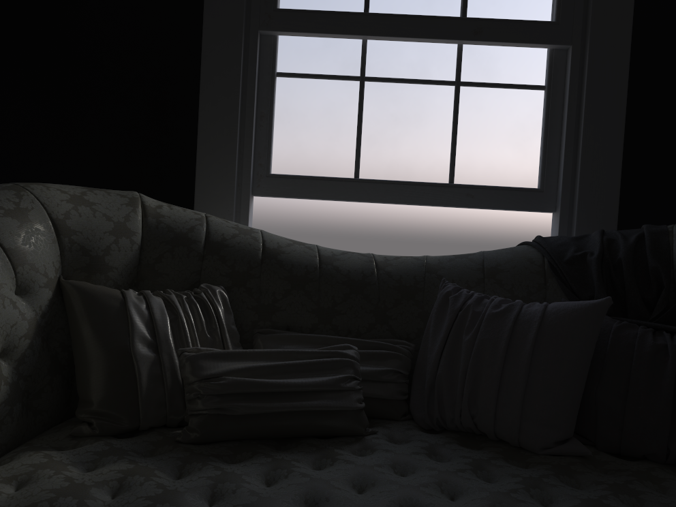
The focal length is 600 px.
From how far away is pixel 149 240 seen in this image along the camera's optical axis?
2039 mm

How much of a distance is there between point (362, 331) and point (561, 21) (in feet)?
5.39

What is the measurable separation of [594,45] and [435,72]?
0.68m

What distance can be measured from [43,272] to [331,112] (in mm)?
1482

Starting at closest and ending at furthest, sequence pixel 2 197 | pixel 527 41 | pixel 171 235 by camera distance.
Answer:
pixel 2 197 < pixel 171 235 < pixel 527 41

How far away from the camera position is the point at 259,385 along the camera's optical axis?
5.22 ft

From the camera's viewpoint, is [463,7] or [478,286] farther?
[463,7]

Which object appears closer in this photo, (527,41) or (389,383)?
(389,383)

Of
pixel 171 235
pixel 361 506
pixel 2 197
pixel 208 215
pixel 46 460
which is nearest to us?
pixel 361 506

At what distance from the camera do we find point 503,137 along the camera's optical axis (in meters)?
2.73

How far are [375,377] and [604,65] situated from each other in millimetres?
1733

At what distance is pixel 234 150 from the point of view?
8.68ft

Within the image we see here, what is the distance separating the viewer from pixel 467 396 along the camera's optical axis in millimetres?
1725

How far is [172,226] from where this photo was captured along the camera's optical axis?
82.4 inches

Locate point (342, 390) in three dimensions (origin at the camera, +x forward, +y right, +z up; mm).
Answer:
(1690, 12, -384)

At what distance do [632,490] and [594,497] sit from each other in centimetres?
13

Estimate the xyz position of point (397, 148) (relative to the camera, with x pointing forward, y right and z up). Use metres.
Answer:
(2.74, 0.27, 0.48)

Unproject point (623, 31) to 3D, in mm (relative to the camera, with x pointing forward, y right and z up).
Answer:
(2597, 1218, 947)

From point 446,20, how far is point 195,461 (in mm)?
2092

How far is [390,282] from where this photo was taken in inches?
84.2

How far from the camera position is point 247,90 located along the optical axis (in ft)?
8.76

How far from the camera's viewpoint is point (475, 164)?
2.73 metres
